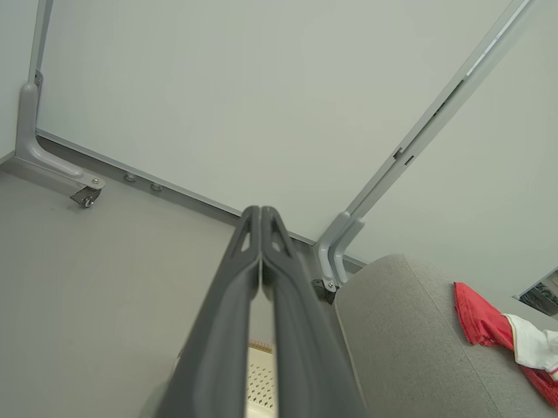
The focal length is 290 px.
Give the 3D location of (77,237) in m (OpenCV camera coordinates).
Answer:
(-0.479, 0.068, 0.635)

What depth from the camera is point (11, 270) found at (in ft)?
1.653

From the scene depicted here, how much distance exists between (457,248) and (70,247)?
4.164 feet

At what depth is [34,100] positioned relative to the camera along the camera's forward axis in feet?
1.833

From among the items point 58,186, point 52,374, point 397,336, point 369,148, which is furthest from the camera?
point 369,148

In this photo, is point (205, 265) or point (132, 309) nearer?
point (132, 309)

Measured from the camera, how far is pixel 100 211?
725 millimetres

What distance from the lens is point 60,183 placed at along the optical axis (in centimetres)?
66.6

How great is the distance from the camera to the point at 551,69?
79.4cm

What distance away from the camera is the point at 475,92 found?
0.809 m

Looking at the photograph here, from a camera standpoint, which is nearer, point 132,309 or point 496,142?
point 132,309

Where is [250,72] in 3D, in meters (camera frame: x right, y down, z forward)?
(-0.071, -0.346, 0.706)

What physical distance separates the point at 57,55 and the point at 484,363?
1.073 meters

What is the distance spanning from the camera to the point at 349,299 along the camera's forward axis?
0.729 m

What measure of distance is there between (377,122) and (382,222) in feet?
1.202

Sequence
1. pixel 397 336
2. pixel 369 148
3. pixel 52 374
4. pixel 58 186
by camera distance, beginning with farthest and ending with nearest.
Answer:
pixel 369 148, pixel 58 186, pixel 397 336, pixel 52 374

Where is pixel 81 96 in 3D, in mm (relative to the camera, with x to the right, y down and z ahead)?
(-509, -292, 677)

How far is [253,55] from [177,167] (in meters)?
0.376

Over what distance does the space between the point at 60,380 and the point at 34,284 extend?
7.75 inches

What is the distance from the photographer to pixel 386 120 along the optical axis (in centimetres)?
82.7

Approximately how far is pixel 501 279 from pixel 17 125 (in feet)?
5.755

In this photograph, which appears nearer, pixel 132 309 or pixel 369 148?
pixel 132 309

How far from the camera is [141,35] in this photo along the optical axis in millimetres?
622
